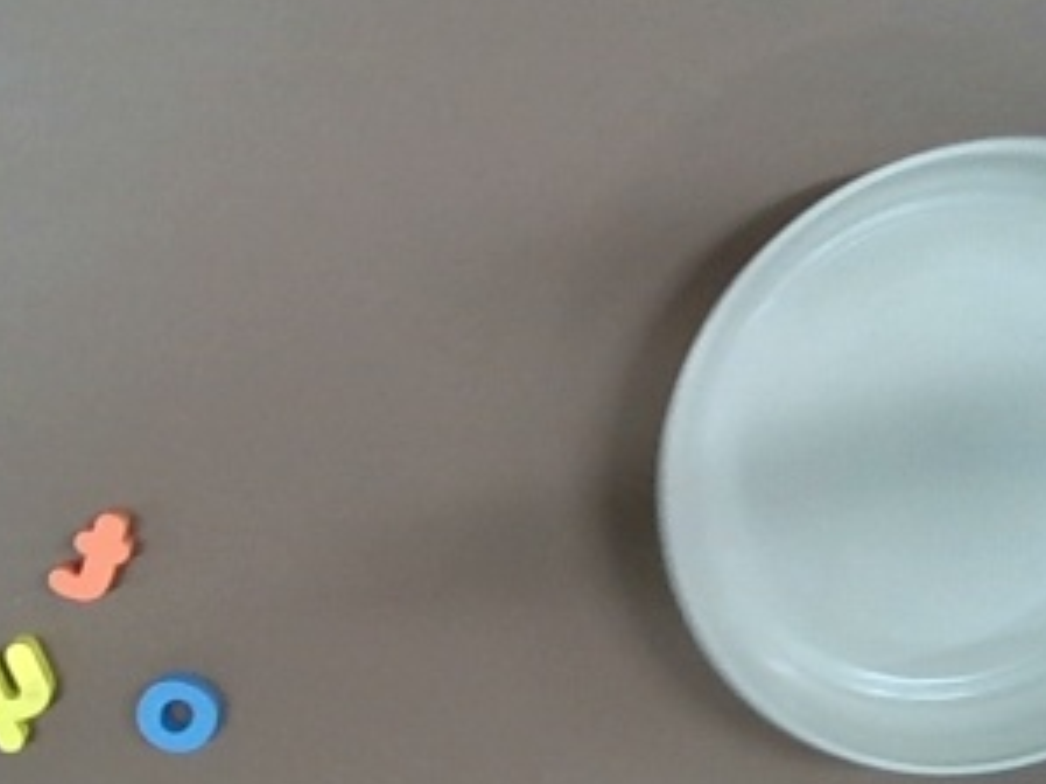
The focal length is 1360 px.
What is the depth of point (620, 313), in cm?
41.1
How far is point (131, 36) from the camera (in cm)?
38.5
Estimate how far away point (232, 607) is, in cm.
42.8
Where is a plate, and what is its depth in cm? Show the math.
Location: (988, 453)
Edges: (984, 141), (984, 768)
Size in pixels = 768 − 141 = 627 px
Real size ≈ 19.7 cm
Distance from the camera = focal length × real size / size in pixels = 1360 × 19.7 / 627 = 42.7 cm
